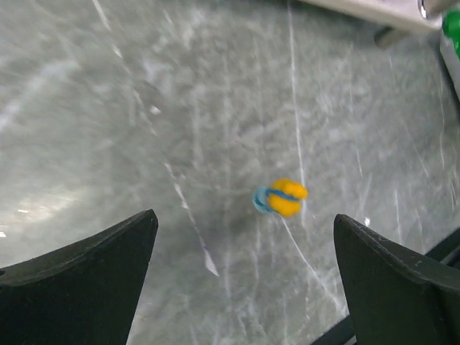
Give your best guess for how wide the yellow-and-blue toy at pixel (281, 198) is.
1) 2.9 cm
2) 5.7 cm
1) 2.9 cm
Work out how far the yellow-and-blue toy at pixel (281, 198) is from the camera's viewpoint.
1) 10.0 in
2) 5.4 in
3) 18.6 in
1) 10.0 in
